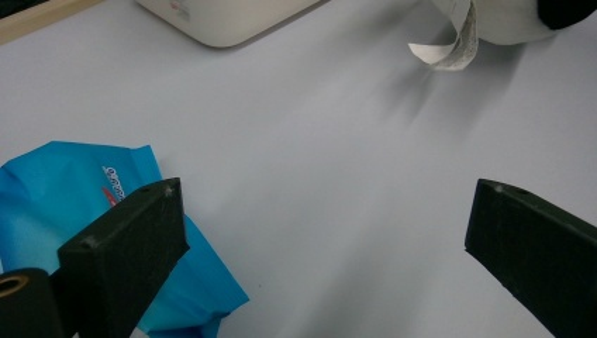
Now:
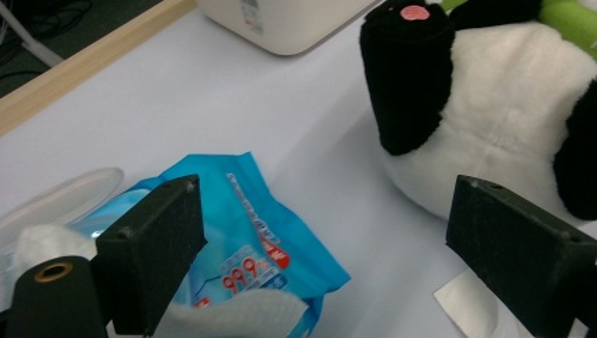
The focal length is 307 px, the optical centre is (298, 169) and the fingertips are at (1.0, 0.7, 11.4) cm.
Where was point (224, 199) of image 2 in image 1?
[85, 197]
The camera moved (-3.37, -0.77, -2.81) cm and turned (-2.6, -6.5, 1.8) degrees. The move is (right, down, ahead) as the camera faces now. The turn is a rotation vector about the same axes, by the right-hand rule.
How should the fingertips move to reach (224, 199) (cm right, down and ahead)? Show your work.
In image 1: (85, 197)
Lens distortion: small
Without the rotation = (85, 197) rotated by (2.6, 6.5, -1.8) degrees = (134, 187)
Parallax in x = 134 - 224 = -90 px
Pixels from centre = 134 - 298 = -164 px
Depth = (focal length × move right - pixels from centre × move ahead) / parallax = (307 × (-3.37) - (-164) × (-2.81)) / (-90) = (-1034.59 - 460.84) / (-90) = -1495.43 / (-90) = 16.6 cm
Right of the camera = (x - centre x) × depth / focal length = (224 - 298) × 16.6 / 307 = -4.0 cm
Down from the camera = (y - centre y) × depth / focal length = (199 - 169) × 16.6 / 307 = 1.6 cm
From the fingertips = (right, down, depth) - fingertips = (-4.0, 1.6, 16.6) - (1.0, 0.7, 11.4) = (-5.0, 0.9, 5.2) cm
Between the fingers? no
